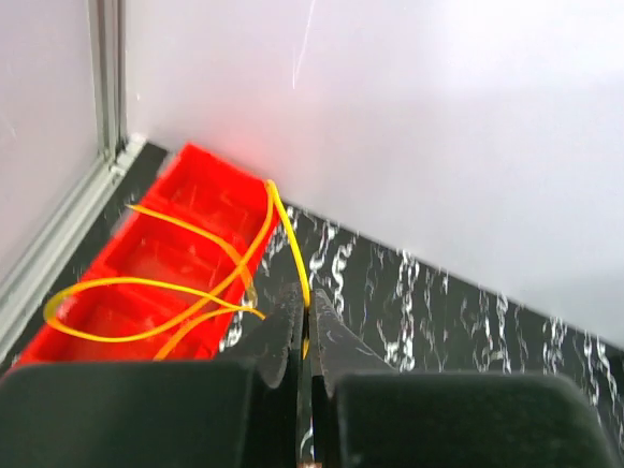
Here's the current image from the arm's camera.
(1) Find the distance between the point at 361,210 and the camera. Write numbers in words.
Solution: seventy-two centimetres
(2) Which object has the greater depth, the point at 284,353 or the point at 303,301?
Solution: the point at 303,301
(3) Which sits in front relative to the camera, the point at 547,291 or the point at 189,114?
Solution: the point at 189,114
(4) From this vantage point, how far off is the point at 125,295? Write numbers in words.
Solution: fifty centimetres
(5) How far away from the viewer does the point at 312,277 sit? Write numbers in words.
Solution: sixty-nine centimetres
